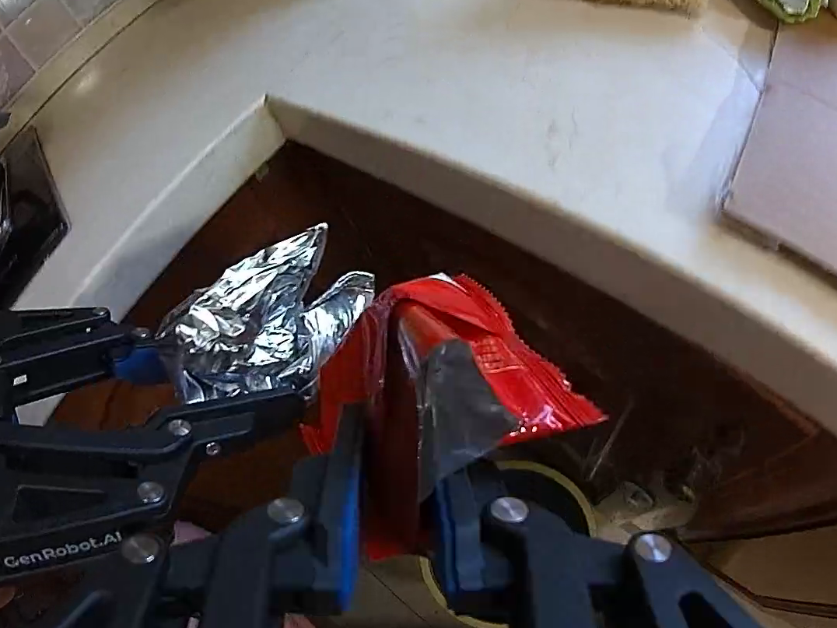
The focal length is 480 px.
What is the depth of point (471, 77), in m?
0.217
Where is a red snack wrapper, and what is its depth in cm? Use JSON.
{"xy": [470, 373], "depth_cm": 8.7}
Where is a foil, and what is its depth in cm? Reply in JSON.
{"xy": [260, 335], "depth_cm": 15.0}
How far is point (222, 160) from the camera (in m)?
0.275
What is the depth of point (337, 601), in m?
0.063
